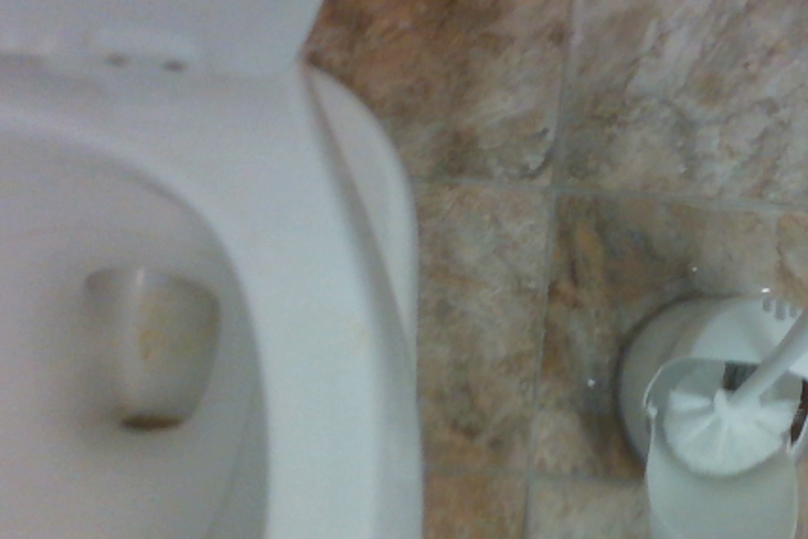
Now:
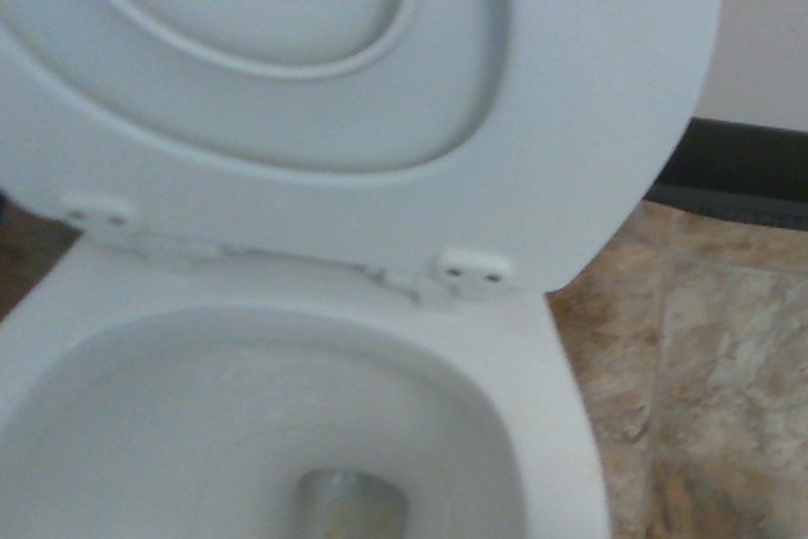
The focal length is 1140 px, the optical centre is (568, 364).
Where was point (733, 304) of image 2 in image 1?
out of view
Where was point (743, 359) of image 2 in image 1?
[667, 56]
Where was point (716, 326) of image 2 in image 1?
[633, 14]
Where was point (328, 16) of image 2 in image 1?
out of view
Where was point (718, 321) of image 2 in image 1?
[636, 6]
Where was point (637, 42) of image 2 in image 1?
out of view
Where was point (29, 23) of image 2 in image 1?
out of view
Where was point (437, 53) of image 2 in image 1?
out of view
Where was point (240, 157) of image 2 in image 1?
out of view
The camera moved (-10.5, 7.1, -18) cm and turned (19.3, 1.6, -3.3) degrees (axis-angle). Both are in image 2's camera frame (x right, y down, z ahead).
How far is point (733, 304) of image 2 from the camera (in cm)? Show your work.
Match in image 1: out of view, so can't triangulate
Depth ≈ 104.0 cm
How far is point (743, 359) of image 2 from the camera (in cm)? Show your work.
Match in image 1: (667, 56)
Lens distortion: small
Without the rotation = (667, 56) rotated by (-19.3, -1.6, 3.3) degrees = (638, 452)
Parallax in x = 638 − 743 = -105 px
Pixels from centre = 638 − 568 = 70 px
Depth = (focal length × move right − pixels from centre × move ahead) / parallax = (1140 × (-10.5) − 70 × (-18)) / (-105) = (-11970 − (-1260)) / (-105) = -10710 / (-105) = 102.0 cm
